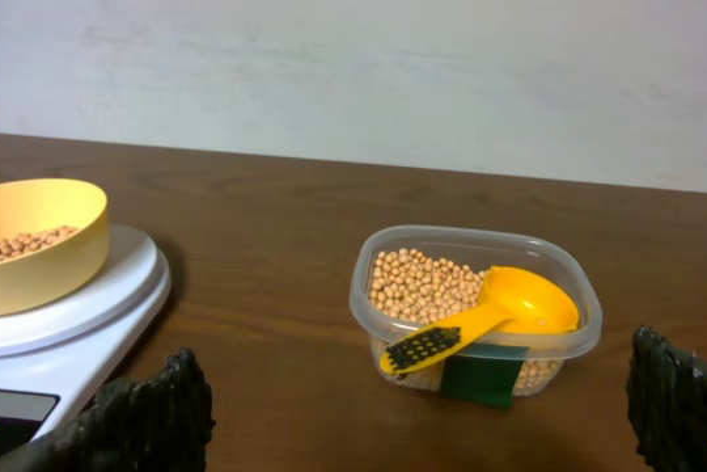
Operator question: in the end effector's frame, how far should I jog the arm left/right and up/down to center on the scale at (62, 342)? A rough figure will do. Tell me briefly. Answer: It's 22cm to the left and 11cm down.
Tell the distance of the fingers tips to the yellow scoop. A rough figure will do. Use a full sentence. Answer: The gap between the jaw tips and the yellow scoop is about 22cm.
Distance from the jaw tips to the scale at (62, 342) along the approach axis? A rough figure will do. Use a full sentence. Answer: In the pointing direction, the distance still to close between the jaws and the scale is 14cm.
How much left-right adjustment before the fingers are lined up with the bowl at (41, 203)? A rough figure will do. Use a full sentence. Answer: The left-right offset of the bowl at (41, 203) with respect to the end effector is 28cm to the left.
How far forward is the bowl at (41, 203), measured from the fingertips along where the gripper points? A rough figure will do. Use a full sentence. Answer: Along the gripper's pointing direction, the bowl at (41, 203) lies ahead of the fingertips by 23cm.
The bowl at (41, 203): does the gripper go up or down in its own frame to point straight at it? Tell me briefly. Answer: Shift down.
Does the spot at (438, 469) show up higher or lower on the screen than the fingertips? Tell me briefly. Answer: In the shot, the spot at (438, 469) appears lower than the fingertips.
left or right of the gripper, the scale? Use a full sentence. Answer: In this image, the scale sits on the gripper's left.
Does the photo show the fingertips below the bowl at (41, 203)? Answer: Yes.
